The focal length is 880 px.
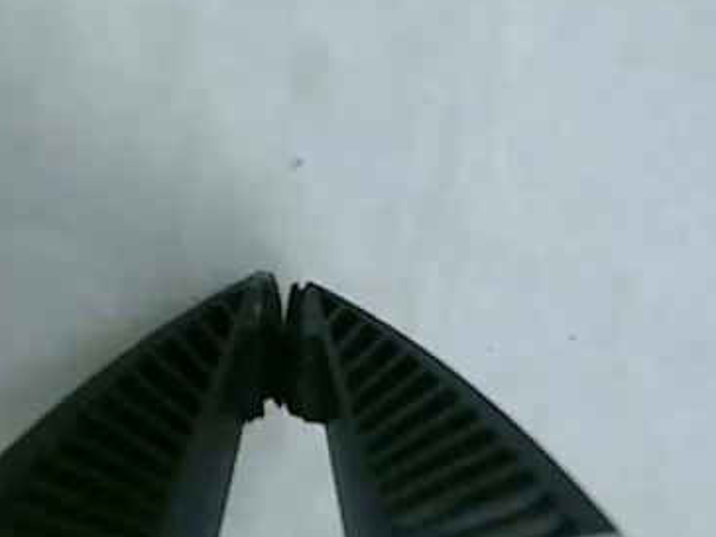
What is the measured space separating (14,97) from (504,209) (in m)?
0.087

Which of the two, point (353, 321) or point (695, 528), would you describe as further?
point (695, 528)

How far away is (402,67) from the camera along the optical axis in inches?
6.00

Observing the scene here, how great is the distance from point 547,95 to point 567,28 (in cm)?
1.3

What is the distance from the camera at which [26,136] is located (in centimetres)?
13.3

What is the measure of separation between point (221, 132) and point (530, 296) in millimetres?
67

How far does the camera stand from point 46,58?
133 millimetres

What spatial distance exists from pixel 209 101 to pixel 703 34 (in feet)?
0.322

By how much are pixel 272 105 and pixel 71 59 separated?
3.2 cm

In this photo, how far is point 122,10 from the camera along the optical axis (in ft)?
0.443

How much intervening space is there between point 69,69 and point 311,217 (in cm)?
4.6

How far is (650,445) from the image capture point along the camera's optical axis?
0.187 meters

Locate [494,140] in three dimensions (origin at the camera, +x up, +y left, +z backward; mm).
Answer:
(23, -25, -161)

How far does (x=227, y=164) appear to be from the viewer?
0.144 meters

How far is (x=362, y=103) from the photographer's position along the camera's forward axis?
0.495 ft

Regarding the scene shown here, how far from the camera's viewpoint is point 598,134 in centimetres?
16.8

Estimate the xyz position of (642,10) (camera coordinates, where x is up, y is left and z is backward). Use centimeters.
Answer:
(4.9, -5.4, -16.7)

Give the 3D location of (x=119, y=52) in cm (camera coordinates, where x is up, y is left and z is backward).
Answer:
(3.4, 3.7, -13.6)

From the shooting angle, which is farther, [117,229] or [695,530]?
[695,530]

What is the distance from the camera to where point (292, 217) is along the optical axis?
0.492 ft

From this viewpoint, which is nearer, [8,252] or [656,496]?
[8,252]
